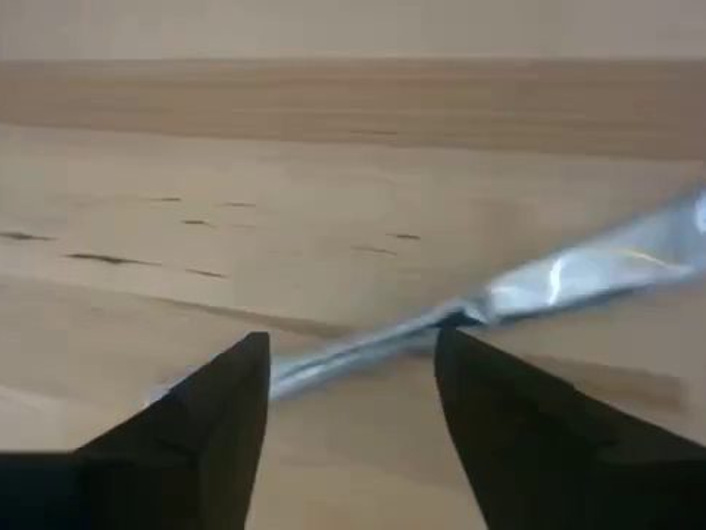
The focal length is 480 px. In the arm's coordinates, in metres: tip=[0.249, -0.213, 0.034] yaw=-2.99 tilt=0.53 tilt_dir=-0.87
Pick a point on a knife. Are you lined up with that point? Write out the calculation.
Knife: pixel (568, 273)
Spot straight below the gripper: (376, 338)
Offset right in the image ≈ 0.054 m
Offset up in the image ≈ 0.019 m
Image right, in the arm's axes = (cos(yaw), sin(yaw)) = (cos(-2.99), sin(-2.99)) = (-0.989, -0.151)
Image up, in the arm's axes = (-sin(yaw), cos(yaw)) = (0.151, -0.989)
Move = offset right × image right + offset up × image up = 0.054 × (-0.989, -0.151) + 0.019 × (0.151, -0.989) = (-0.051, -0.027) m
Target = tip + move = (0.249, -0.213) + (-0.051, -0.027) = (0.198, -0.240) m
Distance to move = √((-0.051)² + (-0.027)²) = 0.058 m
Lined up (within 0.02 m)? 0.058 ≥ 0.02, so no
